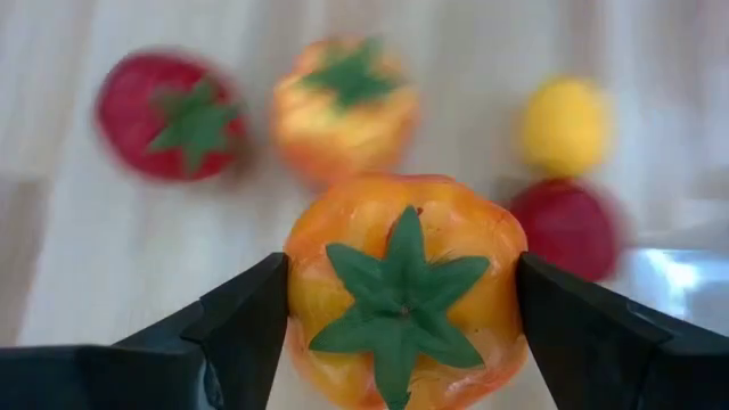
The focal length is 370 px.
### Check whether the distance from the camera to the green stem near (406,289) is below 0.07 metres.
no

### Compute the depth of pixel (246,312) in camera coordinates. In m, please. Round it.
Roughly 0.07 metres from the viewpoint.

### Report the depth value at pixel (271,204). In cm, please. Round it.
Around 22 centimetres.

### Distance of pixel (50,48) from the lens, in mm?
Pixel (50,48) sits about 219 millimetres away.

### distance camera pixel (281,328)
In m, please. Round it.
Pixel (281,328) sits about 0.09 metres away.

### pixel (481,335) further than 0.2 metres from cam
no

